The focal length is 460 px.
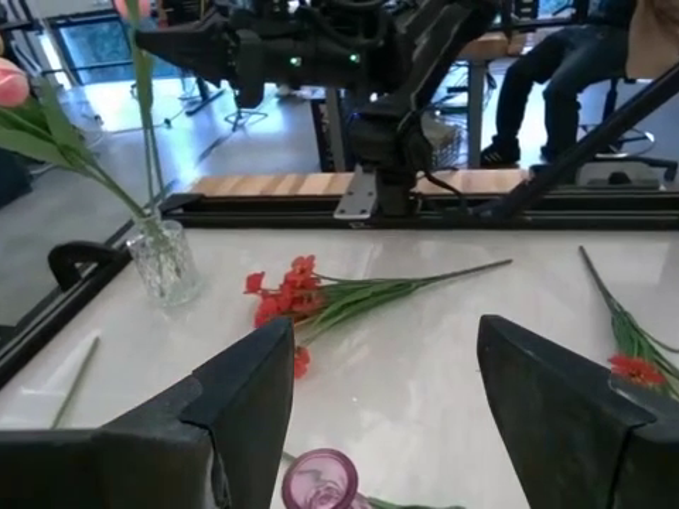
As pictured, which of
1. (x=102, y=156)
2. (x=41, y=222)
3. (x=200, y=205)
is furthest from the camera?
(x=102, y=156)

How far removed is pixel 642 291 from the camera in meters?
0.460

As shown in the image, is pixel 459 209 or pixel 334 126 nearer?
pixel 459 209

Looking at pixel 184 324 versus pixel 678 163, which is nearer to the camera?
pixel 184 324

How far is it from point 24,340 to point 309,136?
10.573 feet

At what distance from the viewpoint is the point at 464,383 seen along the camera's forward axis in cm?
39.6

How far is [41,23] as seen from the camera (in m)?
4.232

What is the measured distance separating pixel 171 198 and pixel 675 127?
3.041 metres

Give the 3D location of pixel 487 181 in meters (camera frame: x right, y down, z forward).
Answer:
(0.226, -0.111, 0.698)

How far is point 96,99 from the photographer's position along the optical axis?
4946mm

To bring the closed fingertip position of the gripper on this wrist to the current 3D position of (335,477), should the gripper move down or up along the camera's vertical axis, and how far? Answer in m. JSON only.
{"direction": "down", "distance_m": 0.090}

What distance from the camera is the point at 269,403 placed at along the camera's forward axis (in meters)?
0.083

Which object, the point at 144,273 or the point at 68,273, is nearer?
the point at 144,273

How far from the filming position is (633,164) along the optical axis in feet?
7.027

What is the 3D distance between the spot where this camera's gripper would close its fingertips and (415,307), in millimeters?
386

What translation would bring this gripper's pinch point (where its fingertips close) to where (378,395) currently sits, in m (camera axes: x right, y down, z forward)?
(0.023, 0.103, 0.290)

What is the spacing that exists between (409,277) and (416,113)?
196 millimetres

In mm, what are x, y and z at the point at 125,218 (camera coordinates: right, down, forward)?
(-1307, -219, 2799)

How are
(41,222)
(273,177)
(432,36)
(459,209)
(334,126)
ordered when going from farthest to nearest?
(41,222) → (334,126) → (273,177) → (459,209) → (432,36)

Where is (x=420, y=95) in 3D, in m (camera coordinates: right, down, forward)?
(0.095, -0.185, 0.534)

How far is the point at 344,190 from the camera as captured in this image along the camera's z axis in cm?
75.0

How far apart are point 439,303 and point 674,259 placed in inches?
10.49

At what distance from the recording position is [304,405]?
39.9 centimetres

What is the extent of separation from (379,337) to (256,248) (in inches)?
9.82

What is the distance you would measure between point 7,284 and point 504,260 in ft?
8.545

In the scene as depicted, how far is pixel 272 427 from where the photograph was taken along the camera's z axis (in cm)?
8.5

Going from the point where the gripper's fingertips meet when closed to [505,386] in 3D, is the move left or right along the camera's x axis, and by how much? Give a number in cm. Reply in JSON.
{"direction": "right", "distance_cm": 2.2}
